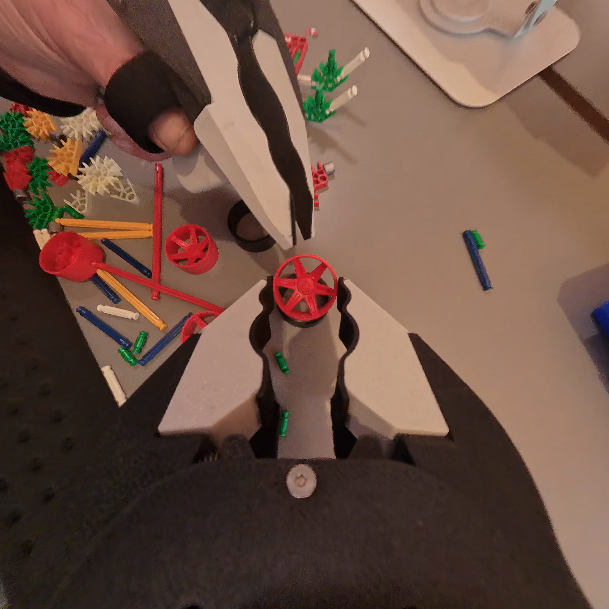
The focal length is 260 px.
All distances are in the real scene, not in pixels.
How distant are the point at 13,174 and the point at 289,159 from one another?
27.5cm

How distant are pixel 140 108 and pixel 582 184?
1.159 ft

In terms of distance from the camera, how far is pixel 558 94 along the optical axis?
25.7 centimetres

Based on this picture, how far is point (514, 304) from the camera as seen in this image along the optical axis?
0.216m

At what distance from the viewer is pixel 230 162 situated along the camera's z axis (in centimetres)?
10.8

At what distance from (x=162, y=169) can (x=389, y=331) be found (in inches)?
10.27

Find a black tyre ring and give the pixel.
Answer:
(250,231)

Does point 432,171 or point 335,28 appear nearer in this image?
point 432,171

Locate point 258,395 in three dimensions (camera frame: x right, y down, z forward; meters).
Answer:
(-0.013, 0.025, 0.070)

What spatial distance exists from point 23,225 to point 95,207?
0.058m

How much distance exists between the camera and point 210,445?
63 millimetres

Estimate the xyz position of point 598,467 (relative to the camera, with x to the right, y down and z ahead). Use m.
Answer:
(0.218, 0.121, 0.190)

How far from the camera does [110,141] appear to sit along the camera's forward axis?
248 mm

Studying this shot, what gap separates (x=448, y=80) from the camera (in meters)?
0.257

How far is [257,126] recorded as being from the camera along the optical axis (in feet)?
0.365

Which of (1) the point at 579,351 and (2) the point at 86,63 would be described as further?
(1) the point at 579,351

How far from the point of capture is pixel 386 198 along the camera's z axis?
23.6 cm

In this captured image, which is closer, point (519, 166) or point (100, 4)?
point (100, 4)
